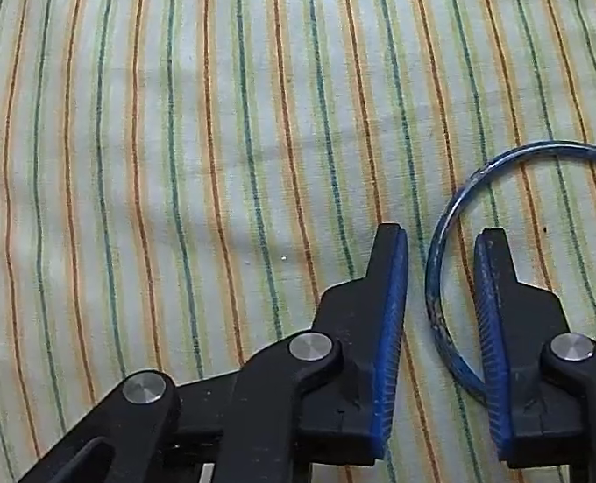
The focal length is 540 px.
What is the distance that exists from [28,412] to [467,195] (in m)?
0.119

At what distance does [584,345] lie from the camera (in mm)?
74

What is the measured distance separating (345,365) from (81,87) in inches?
3.71

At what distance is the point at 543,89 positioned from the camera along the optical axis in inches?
4.80

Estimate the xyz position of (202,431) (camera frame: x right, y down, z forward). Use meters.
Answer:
(-0.015, 0.029, 0.077)

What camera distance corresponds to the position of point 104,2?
5.13 inches

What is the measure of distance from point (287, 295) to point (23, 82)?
3.48 inches

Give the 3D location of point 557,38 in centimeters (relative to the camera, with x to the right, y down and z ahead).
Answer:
(6.8, -5.3, 12.4)

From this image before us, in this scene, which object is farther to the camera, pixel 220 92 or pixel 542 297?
pixel 220 92

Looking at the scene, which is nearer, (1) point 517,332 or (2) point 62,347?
(1) point 517,332

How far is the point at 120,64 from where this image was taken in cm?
12.7

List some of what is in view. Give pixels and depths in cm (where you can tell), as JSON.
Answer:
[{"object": "thin blue bangle", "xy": [556, 146]}, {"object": "striped cloth", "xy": [169, 123], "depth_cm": 12.5}]

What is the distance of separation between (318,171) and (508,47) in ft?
0.194

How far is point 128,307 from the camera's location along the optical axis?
11.9 cm

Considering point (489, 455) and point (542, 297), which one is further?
point (489, 455)

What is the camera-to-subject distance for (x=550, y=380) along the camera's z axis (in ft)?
0.241

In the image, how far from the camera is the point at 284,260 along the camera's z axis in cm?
11.9

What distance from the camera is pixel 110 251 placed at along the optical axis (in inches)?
4.77
